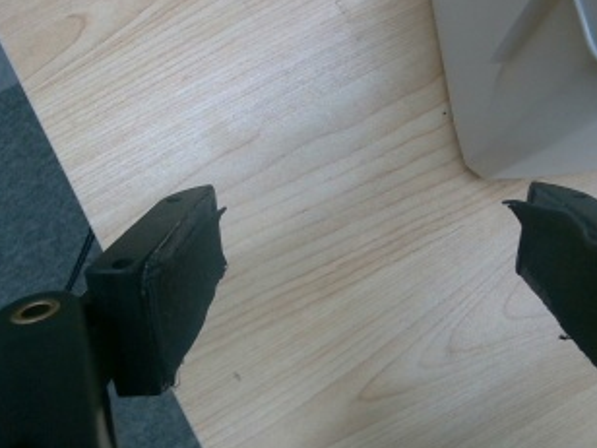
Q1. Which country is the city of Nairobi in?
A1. Nairobi is in Kenya.

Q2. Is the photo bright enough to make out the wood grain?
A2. Yes, the lighting is bright enough for the wood grain to show clearly.

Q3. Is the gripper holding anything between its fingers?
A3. No, nothing

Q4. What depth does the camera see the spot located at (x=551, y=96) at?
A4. ~4.2 inches

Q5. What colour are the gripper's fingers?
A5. The gripper's fingers are black.

